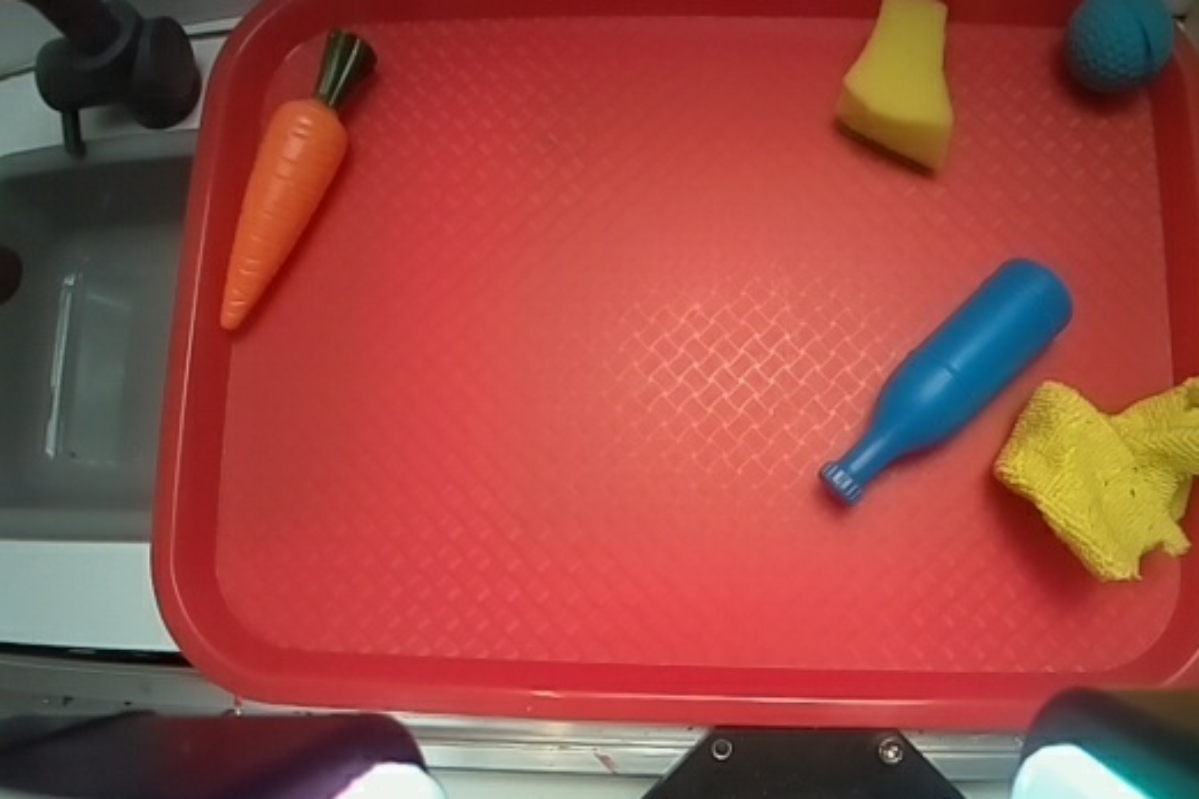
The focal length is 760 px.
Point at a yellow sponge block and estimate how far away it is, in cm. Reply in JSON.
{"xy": [898, 79], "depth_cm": 29.1}
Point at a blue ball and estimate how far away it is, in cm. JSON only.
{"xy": [1117, 35], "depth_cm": 28.1}
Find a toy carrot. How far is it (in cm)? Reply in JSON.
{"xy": [286, 208], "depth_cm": 31.3}
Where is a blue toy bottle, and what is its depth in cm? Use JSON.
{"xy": [951, 378], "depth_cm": 27.2}
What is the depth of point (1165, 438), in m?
0.262
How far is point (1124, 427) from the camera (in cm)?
26.8
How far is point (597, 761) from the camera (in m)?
0.295
